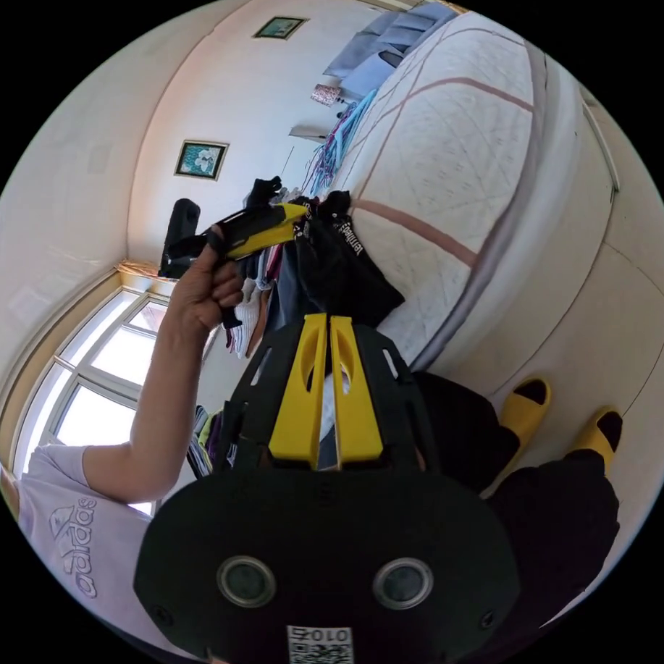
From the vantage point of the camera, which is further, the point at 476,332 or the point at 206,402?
the point at 206,402

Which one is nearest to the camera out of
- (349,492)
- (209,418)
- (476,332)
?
(349,492)

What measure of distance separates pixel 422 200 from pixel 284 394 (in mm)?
191

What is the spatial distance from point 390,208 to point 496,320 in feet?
0.534

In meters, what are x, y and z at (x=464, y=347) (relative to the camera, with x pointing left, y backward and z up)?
(-0.147, -0.196, -0.015)

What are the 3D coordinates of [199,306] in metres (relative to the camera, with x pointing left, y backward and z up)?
(0.149, -0.199, 0.031)

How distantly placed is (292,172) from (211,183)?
94.2 centimetres

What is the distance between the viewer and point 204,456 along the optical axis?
0.722 m

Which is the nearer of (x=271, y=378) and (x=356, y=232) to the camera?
(x=271, y=378)

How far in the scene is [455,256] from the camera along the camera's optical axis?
0.153m

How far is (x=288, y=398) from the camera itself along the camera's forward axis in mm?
74

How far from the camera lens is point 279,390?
0.076 metres

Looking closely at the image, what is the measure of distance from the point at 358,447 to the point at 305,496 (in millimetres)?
24

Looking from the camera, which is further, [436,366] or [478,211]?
[436,366]

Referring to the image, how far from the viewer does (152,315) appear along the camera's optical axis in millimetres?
2014

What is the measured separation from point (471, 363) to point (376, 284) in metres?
0.149

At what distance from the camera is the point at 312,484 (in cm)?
4.4

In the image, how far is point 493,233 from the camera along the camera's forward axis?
0.130 metres

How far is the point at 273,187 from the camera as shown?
1.972 ft

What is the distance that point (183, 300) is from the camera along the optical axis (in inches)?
7.46

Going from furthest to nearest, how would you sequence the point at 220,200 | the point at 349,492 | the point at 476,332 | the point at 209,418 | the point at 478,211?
the point at 220,200 → the point at 209,418 → the point at 476,332 → the point at 478,211 → the point at 349,492

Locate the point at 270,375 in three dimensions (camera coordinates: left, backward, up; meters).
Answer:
(0.026, -0.082, -0.018)

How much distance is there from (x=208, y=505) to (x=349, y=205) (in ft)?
1.125
